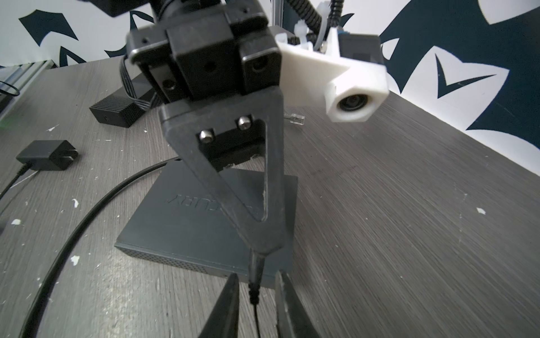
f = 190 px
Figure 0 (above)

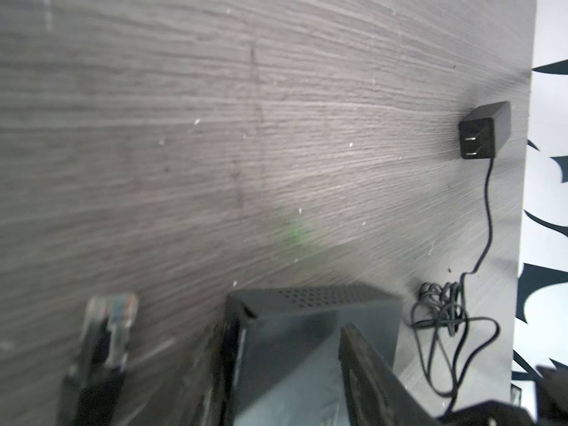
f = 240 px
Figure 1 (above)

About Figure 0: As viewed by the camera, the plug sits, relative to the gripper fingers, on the left.
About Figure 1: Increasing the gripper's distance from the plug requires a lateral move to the left.
